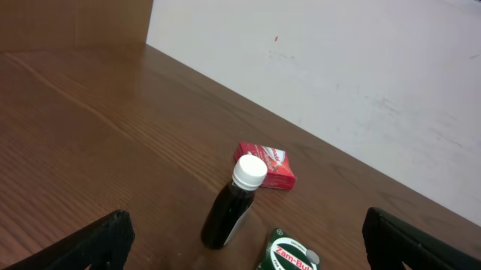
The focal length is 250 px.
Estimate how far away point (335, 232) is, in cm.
36.2
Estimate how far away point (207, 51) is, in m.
0.659
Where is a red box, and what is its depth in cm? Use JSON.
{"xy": [281, 178], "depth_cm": 37.6}
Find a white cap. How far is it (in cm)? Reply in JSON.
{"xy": [249, 172], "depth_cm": 21.7}
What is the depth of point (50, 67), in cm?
43.6
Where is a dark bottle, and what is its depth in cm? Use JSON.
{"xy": [234, 199], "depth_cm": 22.9}
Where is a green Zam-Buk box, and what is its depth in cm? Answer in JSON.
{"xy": [288, 256], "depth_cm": 26.3}
